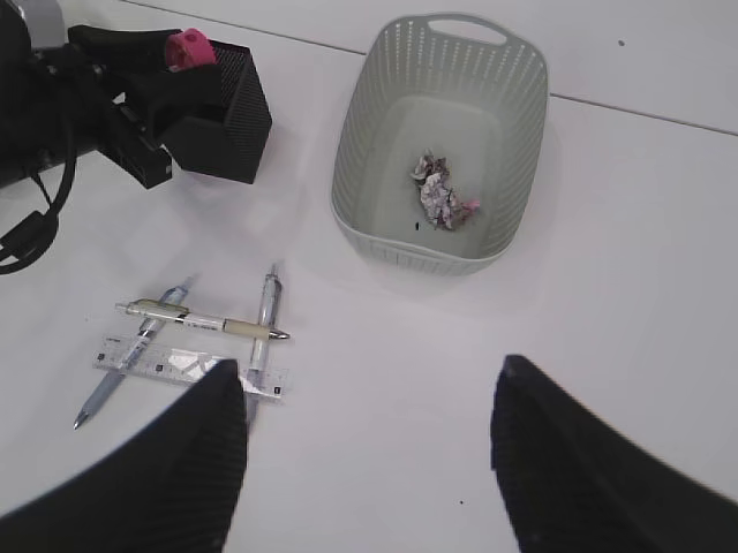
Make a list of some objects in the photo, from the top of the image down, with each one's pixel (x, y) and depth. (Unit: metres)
1. gray plastic bin: [480, 106]; 0.557 m
2. black mesh pen holder: [227, 138]; 0.454 m
3. pen: [272, 288]; 0.496 m
4. pen: [150, 309]; 0.481 m
5. pen: [150, 327]; 0.486 m
6. clear plastic ruler: [163, 363]; 0.483 m

